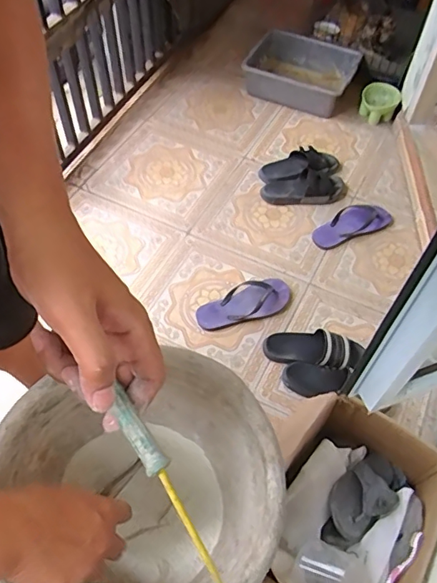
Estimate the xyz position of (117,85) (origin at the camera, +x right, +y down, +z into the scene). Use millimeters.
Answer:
(-374, -764, 1881)

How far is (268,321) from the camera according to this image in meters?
1.382

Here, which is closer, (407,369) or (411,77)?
(407,369)

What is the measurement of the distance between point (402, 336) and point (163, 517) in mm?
360

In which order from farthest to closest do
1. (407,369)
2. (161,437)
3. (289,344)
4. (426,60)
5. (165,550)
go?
1. (426,60)
2. (289,344)
3. (161,437)
4. (165,550)
5. (407,369)

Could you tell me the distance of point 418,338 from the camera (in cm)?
50.8

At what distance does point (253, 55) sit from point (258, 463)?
217.2 cm

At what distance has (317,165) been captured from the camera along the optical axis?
5.676 ft

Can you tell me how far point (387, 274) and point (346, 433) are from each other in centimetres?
62.6

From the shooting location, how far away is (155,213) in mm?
1646

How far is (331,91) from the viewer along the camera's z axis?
2067 millimetres

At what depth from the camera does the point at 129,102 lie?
6.745 ft

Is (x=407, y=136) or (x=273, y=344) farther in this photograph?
(x=407, y=136)

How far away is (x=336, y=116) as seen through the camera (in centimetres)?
219.6

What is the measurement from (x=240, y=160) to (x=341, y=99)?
2.202 feet

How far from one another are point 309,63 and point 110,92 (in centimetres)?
93.3

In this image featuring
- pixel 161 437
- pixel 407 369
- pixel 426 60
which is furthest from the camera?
pixel 426 60

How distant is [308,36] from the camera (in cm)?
228.3

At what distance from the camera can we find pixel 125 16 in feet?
6.076

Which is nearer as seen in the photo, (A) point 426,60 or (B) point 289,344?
(B) point 289,344

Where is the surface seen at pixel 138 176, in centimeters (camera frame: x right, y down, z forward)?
(-28.3, -40.4, 177.3)

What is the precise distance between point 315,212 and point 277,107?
0.628m

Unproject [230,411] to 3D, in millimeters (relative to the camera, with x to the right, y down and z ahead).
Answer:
(13, 131, 536)
